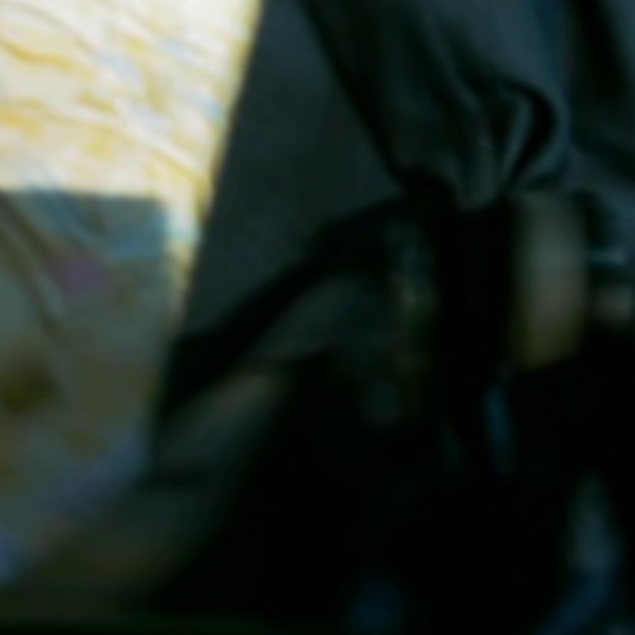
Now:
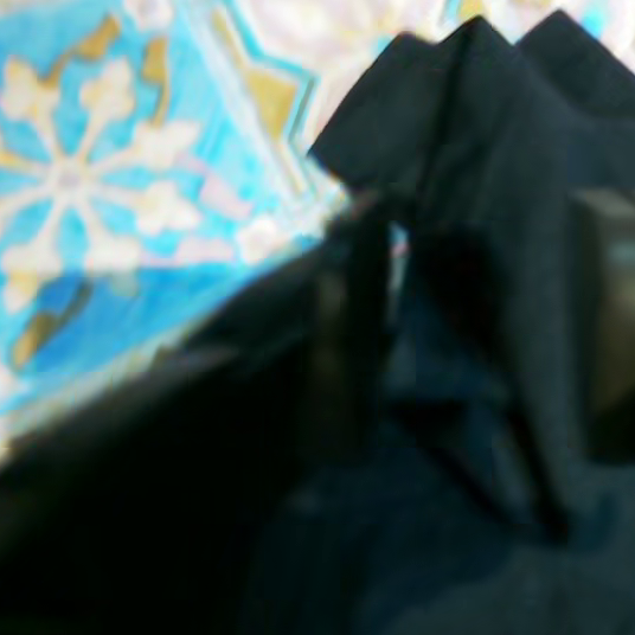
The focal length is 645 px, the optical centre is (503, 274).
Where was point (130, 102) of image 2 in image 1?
out of view
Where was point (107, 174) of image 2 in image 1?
out of view
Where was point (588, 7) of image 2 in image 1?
out of view
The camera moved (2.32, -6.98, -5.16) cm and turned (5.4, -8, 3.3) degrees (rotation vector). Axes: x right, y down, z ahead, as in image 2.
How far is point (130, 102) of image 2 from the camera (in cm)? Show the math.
Match in image 1: out of view, so can't triangulate
Depth ≈ 16.6 cm
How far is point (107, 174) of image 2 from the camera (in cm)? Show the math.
Match in image 1: out of view, so can't triangulate
Depth ≈ 16.2 cm
